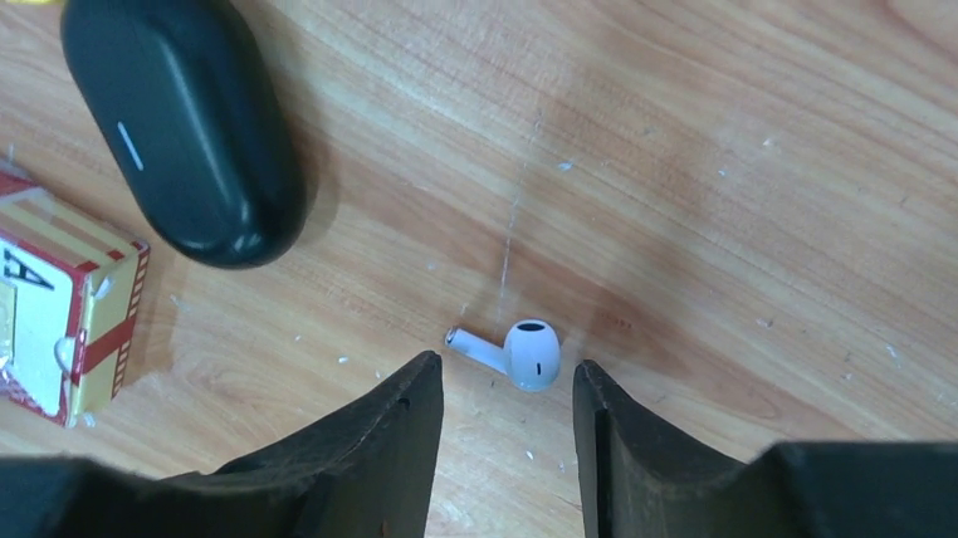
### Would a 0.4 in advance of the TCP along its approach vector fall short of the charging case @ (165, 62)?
Yes

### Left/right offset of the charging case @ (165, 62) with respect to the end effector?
Left: 6.6 cm

